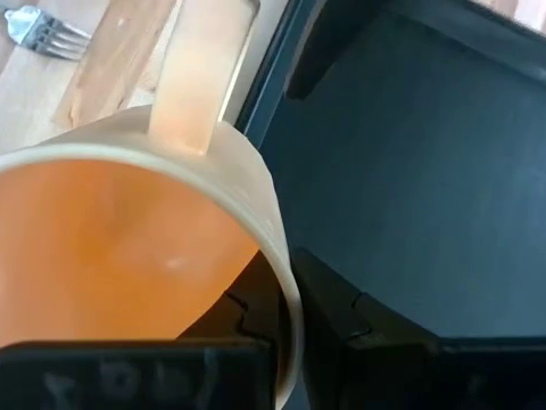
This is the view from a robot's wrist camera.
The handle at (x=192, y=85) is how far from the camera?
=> Seen from the camera, the handle at (x=192, y=85) lies at a depth of 6.9 centimeters.
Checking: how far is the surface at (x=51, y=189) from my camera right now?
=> Along the camera's viewing axis, the surface at (x=51, y=189) is 9.9 centimeters out.
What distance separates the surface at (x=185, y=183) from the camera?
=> Relative to the camera, the surface at (x=185, y=183) sits at a depth of 6.1 centimeters.
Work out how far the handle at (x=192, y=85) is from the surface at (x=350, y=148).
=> The estimated distance from the surface at (x=350, y=148) to the handle at (x=192, y=85) is 22.9 centimeters.
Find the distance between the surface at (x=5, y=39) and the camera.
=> Looking through the camera, the surface at (x=5, y=39) is about 24.9 centimeters away.
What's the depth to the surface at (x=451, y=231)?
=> The distance from the camera to the surface at (x=451, y=231) is 29.3 centimeters.
